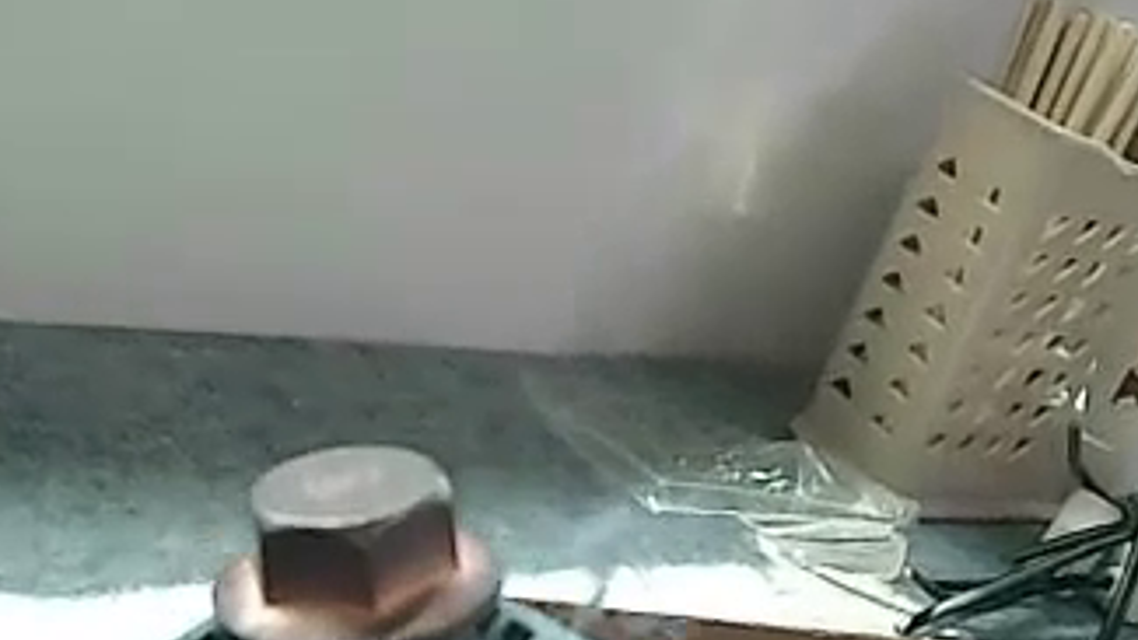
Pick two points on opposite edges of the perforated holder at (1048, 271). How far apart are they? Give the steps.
Real span ≈ 14.3 cm
Edges: (951, 513), (1122, 160)
Apparent span = sqrt((1122 - 951)^2 + (513 - 160)^2) = 392 px
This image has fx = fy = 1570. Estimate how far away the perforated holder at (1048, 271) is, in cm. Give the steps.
Distance = focal length * real span / apparent span = 1570 * 14.3 / 392 = 57.3 cm
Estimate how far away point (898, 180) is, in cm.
64.2
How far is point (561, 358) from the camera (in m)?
0.618
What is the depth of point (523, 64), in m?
0.538
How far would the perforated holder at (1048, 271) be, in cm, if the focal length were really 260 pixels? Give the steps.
Distance = focal length * real span / apparent span = 260 * 14.3 / 392 = 9.5 cm
